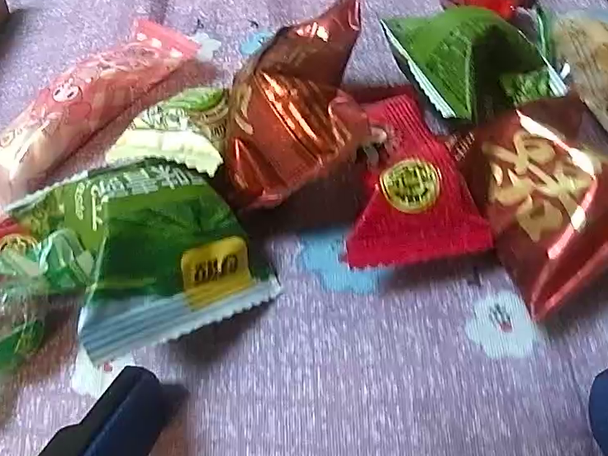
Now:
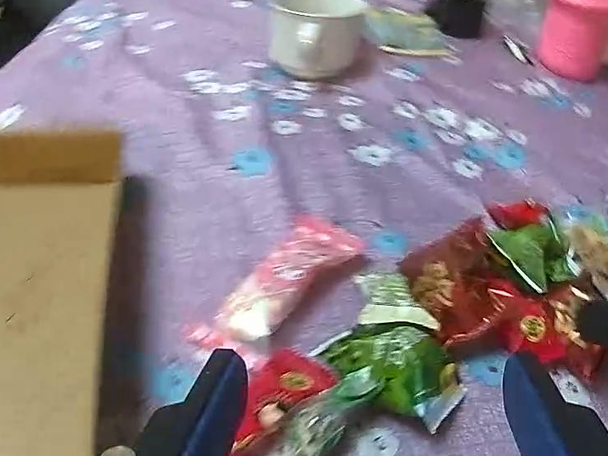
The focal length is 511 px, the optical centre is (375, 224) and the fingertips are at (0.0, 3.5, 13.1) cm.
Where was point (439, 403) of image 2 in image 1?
[172, 307]
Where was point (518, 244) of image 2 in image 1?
[436, 37]
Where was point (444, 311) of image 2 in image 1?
[243, 142]
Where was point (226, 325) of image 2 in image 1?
out of view
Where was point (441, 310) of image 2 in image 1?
[240, 140]
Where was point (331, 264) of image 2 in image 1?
[138, 77]
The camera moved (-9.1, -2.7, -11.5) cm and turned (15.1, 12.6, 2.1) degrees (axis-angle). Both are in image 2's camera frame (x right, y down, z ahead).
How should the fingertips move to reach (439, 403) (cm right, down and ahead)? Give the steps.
In image 1: (172, 307)
Lens distortion: noticeable, but triangulation still works here
Without the rotation = (172, 307) rotated by (-15.1, -12.6, -2.1) degrees = (5, 489)
Disparity in x = 5 − 439 = -434 px
Pixels from centre = 5 − 375 = -370 px
Depth = (focal length × move right − pixels from centre × move ahead) ÷ disparity = (511 × (-9.1) − (-370) × (-11.5)) ÷ (-434) = (-4650.1 − 4255) ÷ (-434) = -8905.1 ÷ (-434) = 20.5 cm
Right of the camera ≈ 2.7 cm
Down from the camera ≈ 7.5 cm
Offset = (right, down, depth) − fingertips = (2.7, 7.5, 20.5) − (0.0, 3.5, 13.1) = (2.7, 4.0, 7.4) cm
Would the fingertips close on that exact spot? no
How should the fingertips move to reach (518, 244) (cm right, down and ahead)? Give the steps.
In image 1: (436, 37)
Lens distortion: small
Without the rotation = (436, 37) rotated by (-15.1, -12.6, -2.1) degrees = (318, 180)
Disparity in x = 318 − 518 = -200 px
Pixels from centre = 318 − 375 = -57 px
Depth = (focal length × move right − pixels from centre × move ahead) ÷ disparity = (511 × (-9.1) − (-57) × (-11.5)) ÷ (-200) = (-4650.1 − 655.5) ÷ (-200) = -5305.6 ÷ (-200) = 26.5 cm
Right of the camera ≈ 7.6 cm
Down from the camera ≈ 1.1 cm
Offset = (right, down, depth) − fingertips = (7.6, 1.1, 26.5) − (0.0, 3.5, 13.1) = (7.6, -2.4, 13.4) cm
Would the fingertips close on that exact spot? no
